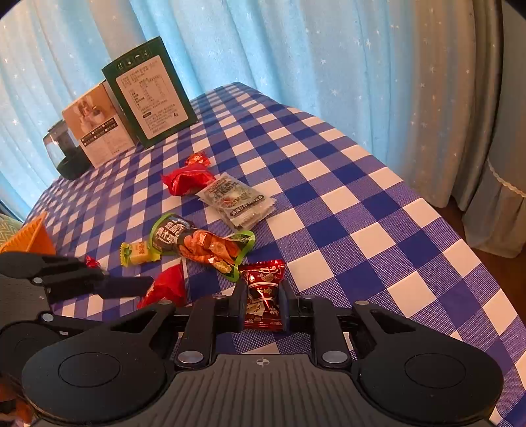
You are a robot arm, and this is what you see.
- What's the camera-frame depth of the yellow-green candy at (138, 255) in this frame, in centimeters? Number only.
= 23.0
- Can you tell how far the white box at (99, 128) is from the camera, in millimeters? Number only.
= 451
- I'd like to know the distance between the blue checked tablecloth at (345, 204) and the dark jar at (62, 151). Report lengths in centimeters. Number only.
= 72.6
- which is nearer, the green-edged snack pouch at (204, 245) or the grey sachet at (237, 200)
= green-edged snack pouch
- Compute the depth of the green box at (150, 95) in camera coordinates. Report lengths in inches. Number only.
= 15.3
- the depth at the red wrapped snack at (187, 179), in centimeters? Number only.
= 27.0
